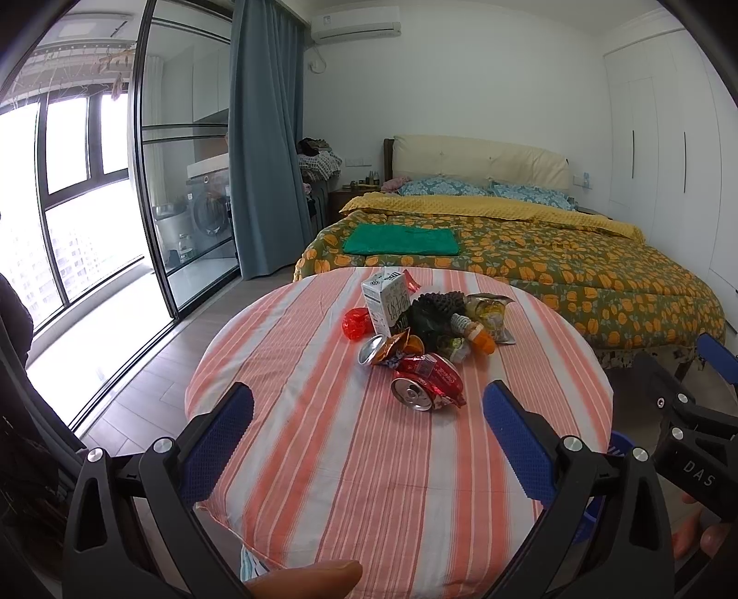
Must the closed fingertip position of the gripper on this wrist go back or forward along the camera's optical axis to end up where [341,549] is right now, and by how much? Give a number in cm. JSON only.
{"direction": "forward", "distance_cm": 4.6}

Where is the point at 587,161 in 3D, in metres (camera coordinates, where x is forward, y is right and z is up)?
(1.856, 2.157, 1.446)

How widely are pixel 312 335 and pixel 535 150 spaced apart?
259.3cm

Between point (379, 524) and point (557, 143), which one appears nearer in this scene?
point (379, 524)

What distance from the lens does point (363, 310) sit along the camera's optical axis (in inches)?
18.55

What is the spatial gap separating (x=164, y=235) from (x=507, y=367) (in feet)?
10.36

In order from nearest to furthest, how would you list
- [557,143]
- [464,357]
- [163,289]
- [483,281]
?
[464,357]
[483,281]
[163,289]
[557,143]

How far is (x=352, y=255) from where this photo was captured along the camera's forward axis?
0.80 metres

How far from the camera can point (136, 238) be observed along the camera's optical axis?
2.23m

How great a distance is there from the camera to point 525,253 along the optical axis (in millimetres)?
790

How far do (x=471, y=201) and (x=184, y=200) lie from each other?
8.473ft

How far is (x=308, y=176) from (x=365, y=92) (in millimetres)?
1028

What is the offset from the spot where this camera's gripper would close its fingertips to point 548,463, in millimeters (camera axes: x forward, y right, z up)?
(-72, 51, -9)

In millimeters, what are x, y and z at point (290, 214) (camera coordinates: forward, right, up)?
(2000, -583, 706)

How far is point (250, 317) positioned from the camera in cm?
53.0

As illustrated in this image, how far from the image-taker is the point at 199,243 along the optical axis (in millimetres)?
2328

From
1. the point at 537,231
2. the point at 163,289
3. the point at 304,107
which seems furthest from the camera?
the point at 304,107

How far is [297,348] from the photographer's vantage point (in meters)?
0.44

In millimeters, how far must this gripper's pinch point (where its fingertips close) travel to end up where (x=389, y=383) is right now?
246

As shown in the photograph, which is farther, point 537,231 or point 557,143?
point 557,143

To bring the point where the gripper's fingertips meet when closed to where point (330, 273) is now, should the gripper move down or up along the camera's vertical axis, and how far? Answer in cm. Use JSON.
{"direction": "up", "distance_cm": 12.4}

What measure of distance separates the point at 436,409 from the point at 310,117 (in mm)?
2927

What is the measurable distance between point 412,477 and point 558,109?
3.07 metres

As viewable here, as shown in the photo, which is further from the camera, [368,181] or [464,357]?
[368,181]

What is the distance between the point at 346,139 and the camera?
2.38 meters

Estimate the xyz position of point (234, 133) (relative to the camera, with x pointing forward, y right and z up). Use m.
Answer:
(1.421, -0.866, 1.130)

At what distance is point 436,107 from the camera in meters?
2.04
